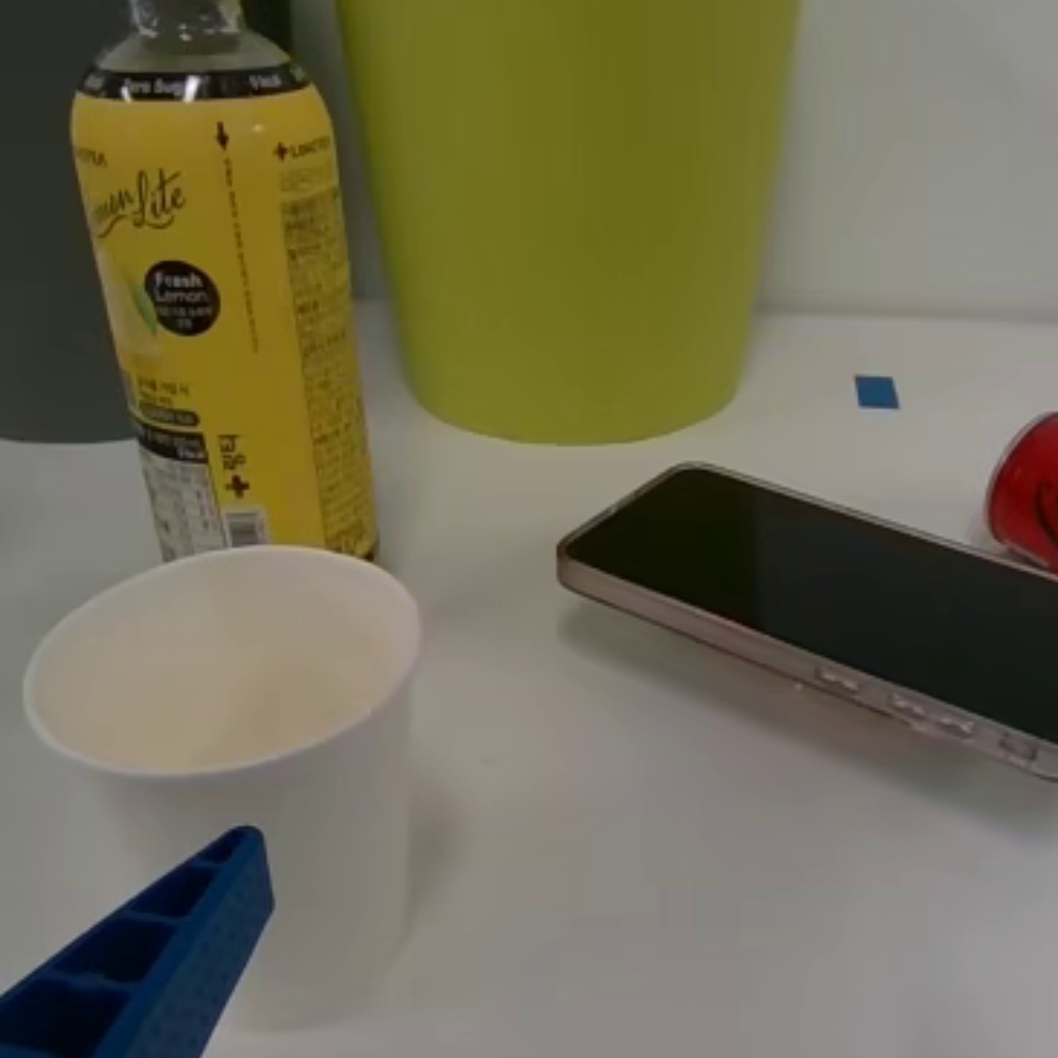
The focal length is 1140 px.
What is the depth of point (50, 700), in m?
0.204
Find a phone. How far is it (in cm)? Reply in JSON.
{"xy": [1007, 662], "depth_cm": 29.5}
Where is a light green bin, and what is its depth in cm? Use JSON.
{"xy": [572, 105], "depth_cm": 40.3}
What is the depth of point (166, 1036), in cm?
11.2
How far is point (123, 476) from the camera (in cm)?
44.2
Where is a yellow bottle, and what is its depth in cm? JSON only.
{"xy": [210, 189], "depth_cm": 27.0}
